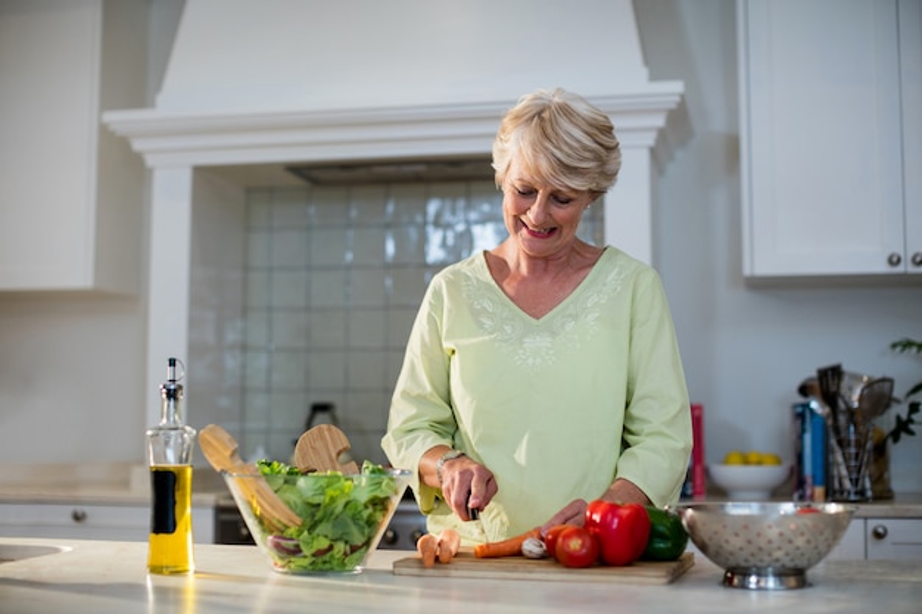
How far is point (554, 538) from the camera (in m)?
1.598
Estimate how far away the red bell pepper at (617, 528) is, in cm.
156.9
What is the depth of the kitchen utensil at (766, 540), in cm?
143.0
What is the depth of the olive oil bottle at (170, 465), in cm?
158.7
